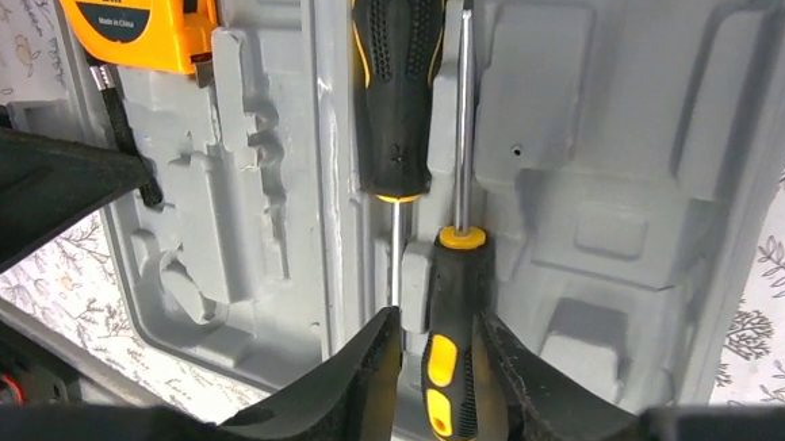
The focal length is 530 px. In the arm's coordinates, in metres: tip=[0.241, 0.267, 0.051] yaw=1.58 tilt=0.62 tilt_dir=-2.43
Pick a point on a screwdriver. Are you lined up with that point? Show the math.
Screwdriver: at (458, 288)
Where the gripper would land if it went straight down: (466, 286)
Gap right in the picture ~ -0.002 m
Gap up in the picture ~ -0.002 m
Picture right, in the arm's axes = (cos(yaw), sin(yaw)) = (cos(1.58), sin(1.58)) = (-0.009, 1.000)
Picture up, in the arm's axes = (-sin(yaw), cos(yaw)) = (-1.000, -0.009)
Move = gap right * picture right + gap up * picture up = -0.002 * (-0.009, 1.000) + (-0.002) * (-1.000, -0.009) = (0.002, -0.002) m
New position = tip + move = (0.241, 0.267) + (0.002, -0.002) = (0.243, 0.265) m
Length of the move = sqrt(0.002**2 + (-0.002)**2) = 0.003 m
Lined up (within 0.02 m)? 0.003 < 0.02, so yes
